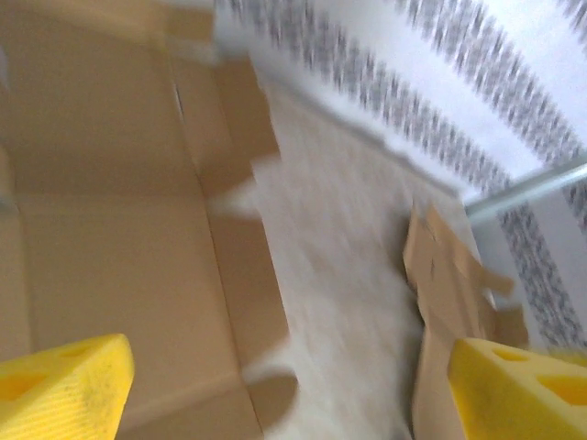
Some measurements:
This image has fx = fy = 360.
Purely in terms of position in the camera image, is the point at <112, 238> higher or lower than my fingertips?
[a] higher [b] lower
a
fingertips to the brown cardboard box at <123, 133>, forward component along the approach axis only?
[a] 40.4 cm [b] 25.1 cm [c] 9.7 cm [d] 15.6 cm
b
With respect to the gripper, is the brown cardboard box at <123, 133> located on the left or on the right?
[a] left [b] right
a
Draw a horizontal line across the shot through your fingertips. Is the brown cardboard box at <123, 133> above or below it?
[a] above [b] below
a
